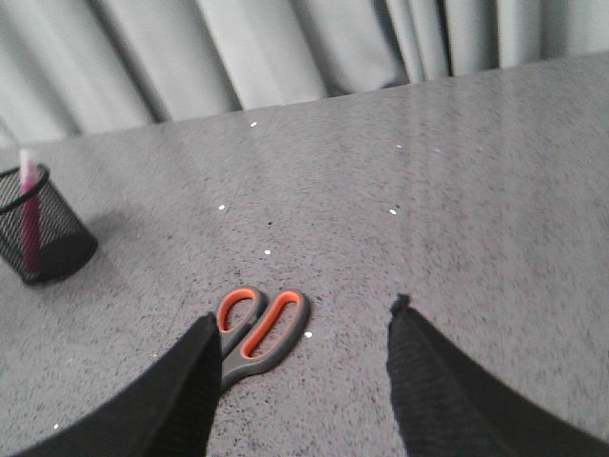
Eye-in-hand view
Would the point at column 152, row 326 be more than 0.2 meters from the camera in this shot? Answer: yes
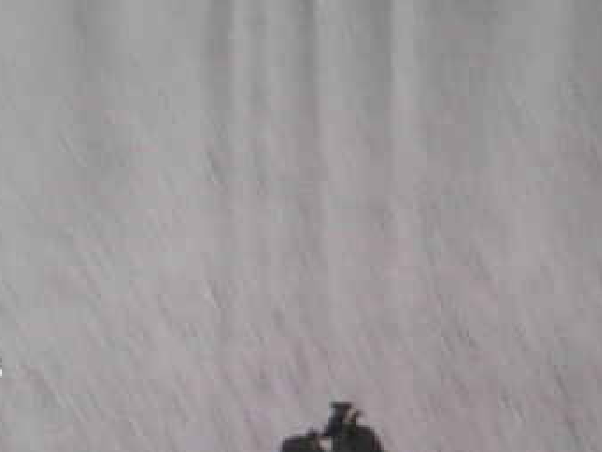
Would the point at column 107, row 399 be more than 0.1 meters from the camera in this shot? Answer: yes
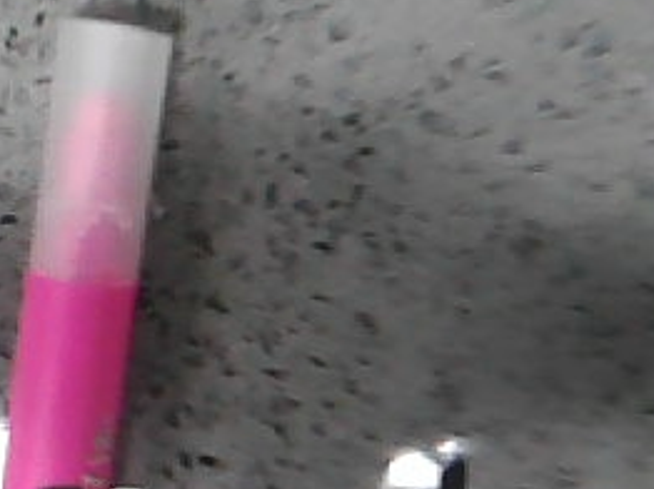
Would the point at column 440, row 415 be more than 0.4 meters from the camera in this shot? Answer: no
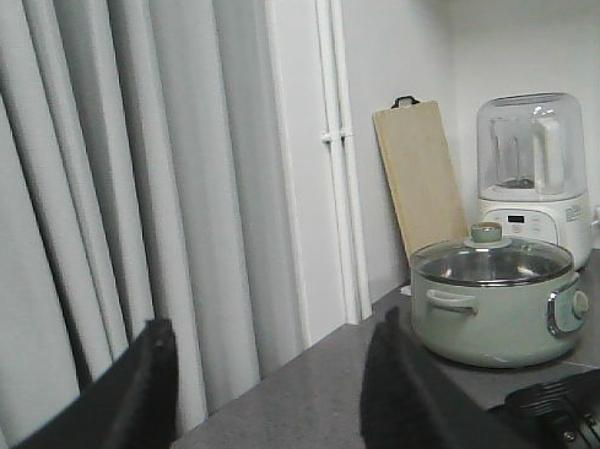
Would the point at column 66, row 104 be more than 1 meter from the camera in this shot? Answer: no
